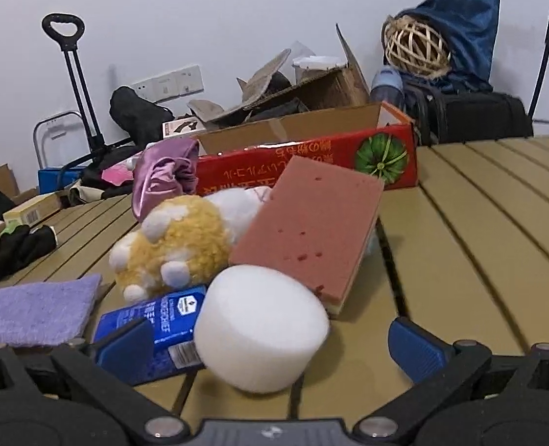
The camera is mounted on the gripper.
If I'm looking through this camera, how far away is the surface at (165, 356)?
179 millimeters
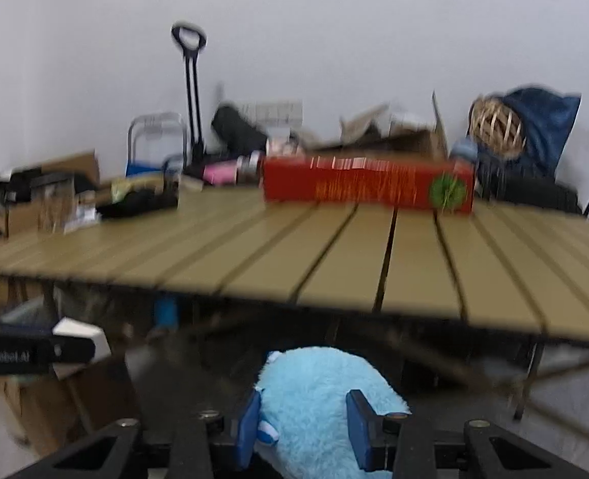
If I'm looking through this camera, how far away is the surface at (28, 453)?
632 millimeters
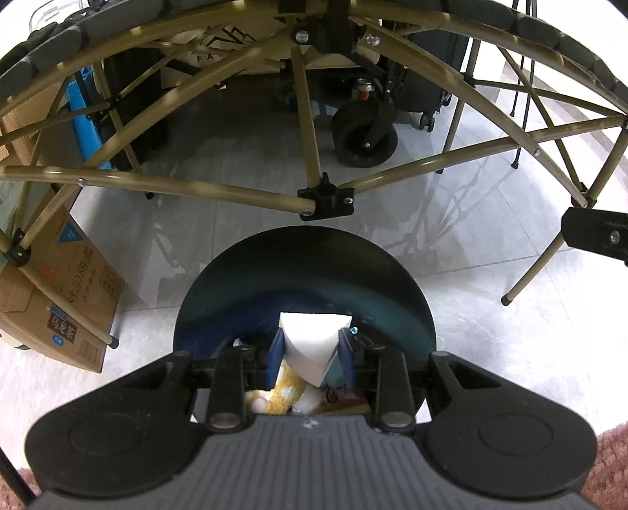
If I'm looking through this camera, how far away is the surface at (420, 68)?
146 millimeters
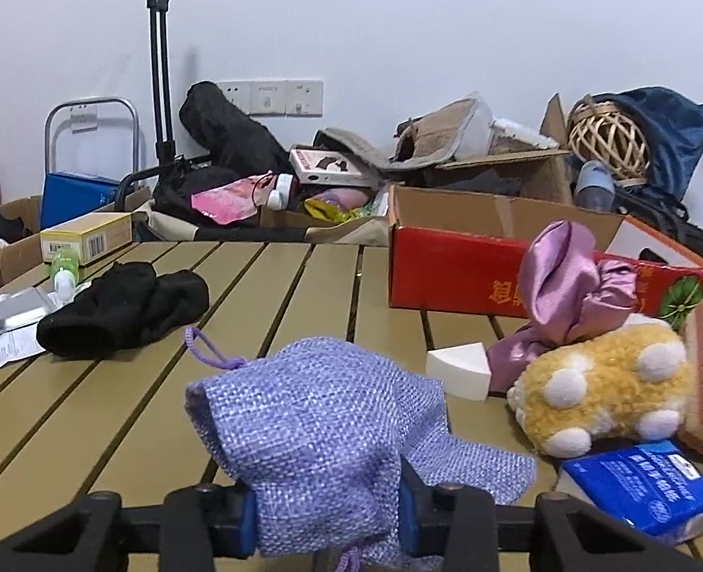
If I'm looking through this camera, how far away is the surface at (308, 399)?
119 millimeters
